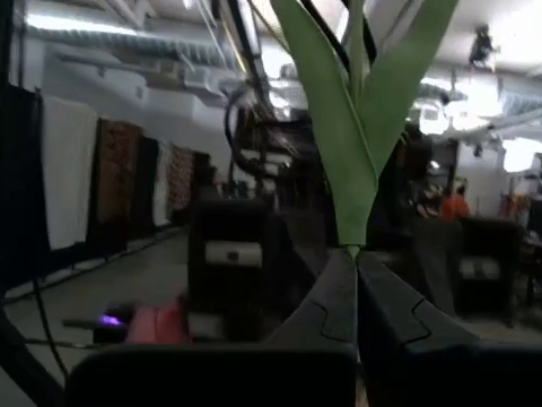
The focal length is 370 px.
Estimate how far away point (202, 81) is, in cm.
495.0
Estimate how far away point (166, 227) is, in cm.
528.1
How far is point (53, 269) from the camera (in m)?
3.26
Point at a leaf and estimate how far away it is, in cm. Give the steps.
Pixel: (335, 122)
Endpoints: (313, 124), (355, 112)
Size in the image = sqrt((355 - 313)**2 + (124 - 112)**2) = 44 px
Real size ~ 1.4 cm
Distance = focal length * real size / size in the image = 370 * 1.4 / 44 = 11.8 cm
